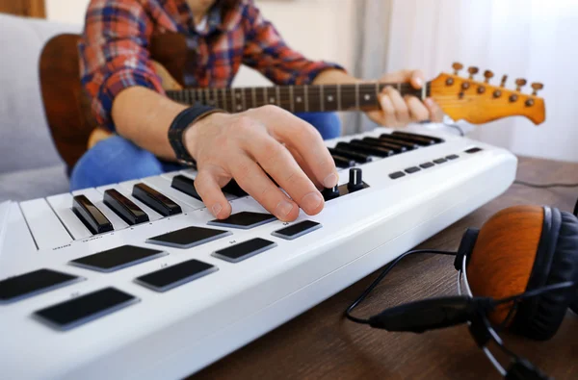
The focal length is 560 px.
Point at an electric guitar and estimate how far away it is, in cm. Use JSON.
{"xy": [240, 99], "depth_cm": 103.5}
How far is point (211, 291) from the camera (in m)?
0.358
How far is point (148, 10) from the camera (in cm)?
105.7
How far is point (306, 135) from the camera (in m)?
0.493
